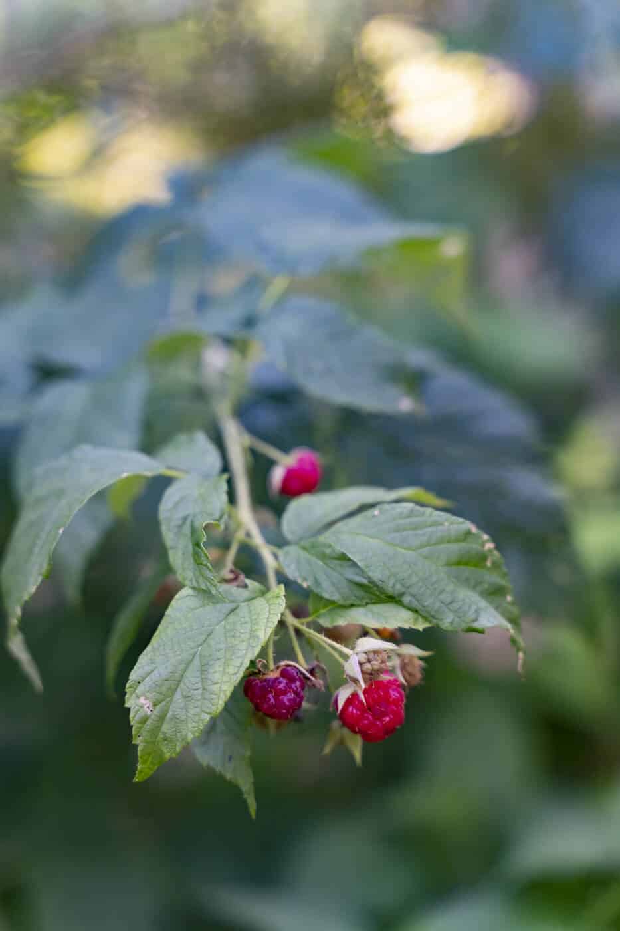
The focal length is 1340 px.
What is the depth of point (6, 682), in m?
0.560
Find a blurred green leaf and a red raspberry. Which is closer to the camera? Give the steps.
Blurred green leaf: pixel (299, 215), depth ≈ 49.0 cm
Red raspberry: pixel (375, 710), depth ≈ 27.8 cm
Depths: 27.8 < 49.0
Closer to the camera: red raspberry
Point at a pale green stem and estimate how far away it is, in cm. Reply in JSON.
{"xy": [246, 500], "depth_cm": 33.7}
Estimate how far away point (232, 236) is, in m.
0.462
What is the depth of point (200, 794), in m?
0.649
